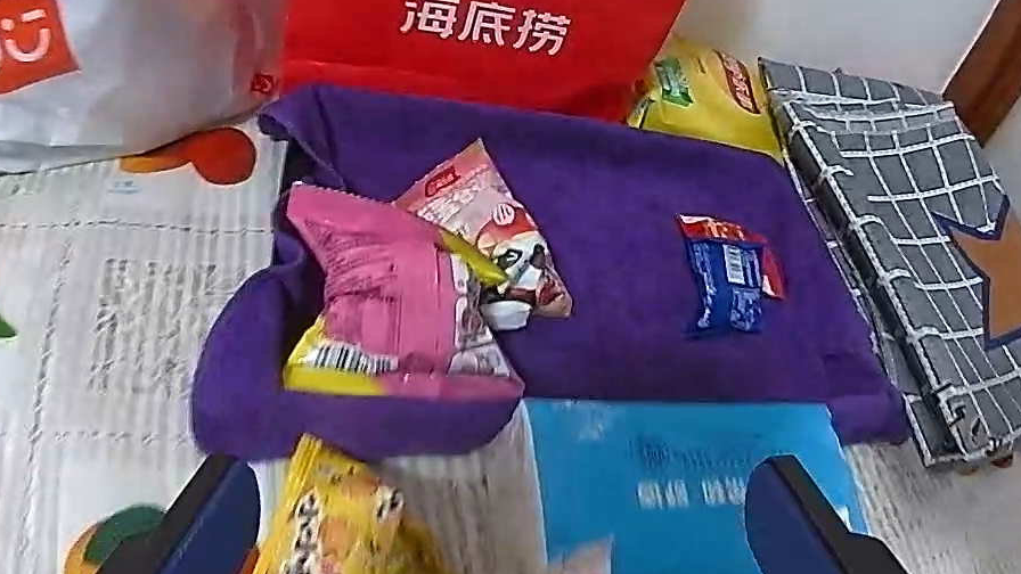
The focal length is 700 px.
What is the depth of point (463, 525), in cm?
28.3
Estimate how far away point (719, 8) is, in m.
0.538
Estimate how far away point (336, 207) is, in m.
0.295
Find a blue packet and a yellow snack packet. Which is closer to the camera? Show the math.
Blue packet: at (728, 268), depth ≈ 38.7 cm
Yellow snack packet: at (342, 530), depth ≈ 23.0 cm
Depths: 23.0 < 38.7
Closer to the camera: yellow snack packet
